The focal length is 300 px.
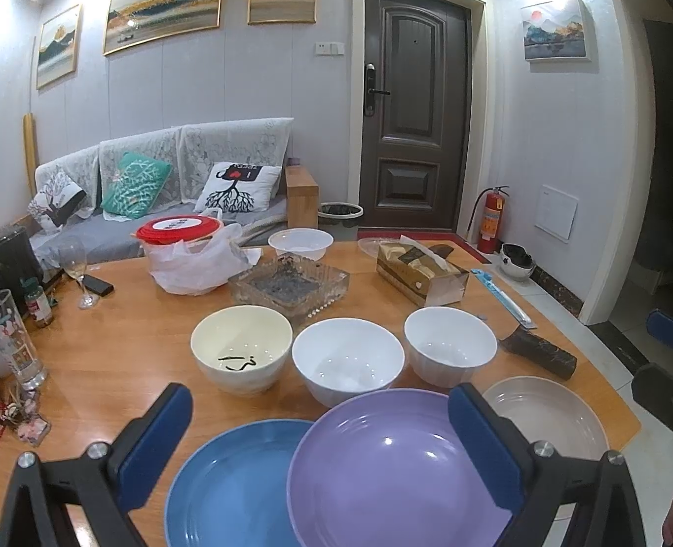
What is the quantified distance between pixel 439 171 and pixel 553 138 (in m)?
0.963

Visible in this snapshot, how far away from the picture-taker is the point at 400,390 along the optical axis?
0.265m

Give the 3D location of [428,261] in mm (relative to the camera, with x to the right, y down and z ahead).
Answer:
(159, -22, 508)

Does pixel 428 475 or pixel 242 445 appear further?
pixel 242 445

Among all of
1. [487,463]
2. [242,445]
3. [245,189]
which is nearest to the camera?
[487,463]

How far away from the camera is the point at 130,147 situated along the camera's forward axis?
1370 millimetres

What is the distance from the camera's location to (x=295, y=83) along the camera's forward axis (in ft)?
5.041

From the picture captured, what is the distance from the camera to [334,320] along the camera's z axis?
0.360m

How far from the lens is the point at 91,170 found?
4.368 ft

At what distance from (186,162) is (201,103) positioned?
38.8 cm

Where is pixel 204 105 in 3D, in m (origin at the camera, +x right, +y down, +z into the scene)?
(-0.763, -1.018, 1.475)

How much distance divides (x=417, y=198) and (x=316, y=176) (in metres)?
0.863

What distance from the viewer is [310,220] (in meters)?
1.177

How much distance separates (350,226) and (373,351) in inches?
50.56

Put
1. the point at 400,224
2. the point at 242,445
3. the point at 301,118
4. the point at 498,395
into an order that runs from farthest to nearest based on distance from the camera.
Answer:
the point at 400,224 → the point at 301,118 → the point at 498,395 → the point at 242,445

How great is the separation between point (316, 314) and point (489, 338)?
26.1 cm

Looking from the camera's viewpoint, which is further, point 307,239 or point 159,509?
point 307,239

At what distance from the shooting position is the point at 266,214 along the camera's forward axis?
1.352 meters

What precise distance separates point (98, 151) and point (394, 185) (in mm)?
2068

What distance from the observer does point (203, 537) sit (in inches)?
6.24

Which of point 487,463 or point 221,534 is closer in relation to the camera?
point 487,463

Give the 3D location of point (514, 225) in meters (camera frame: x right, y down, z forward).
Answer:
(1.261, -0.357, 1.863)

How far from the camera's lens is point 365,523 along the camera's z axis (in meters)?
0.170
